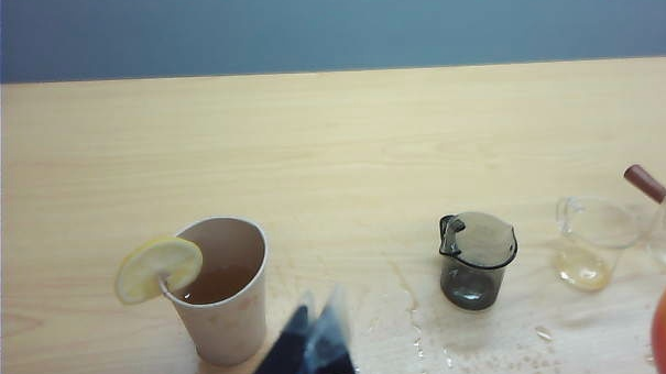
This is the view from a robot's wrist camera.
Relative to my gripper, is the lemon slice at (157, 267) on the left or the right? left
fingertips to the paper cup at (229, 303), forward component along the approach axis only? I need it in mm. about 160 mm
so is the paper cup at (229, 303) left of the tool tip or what yes
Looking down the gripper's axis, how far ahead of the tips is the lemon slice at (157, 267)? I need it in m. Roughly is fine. about 0.18 m
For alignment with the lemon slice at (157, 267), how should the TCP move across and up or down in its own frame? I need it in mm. 125 mm to the left; 160 mm down
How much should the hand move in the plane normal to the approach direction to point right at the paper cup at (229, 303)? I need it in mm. 77 mm to the left; 175 mm down
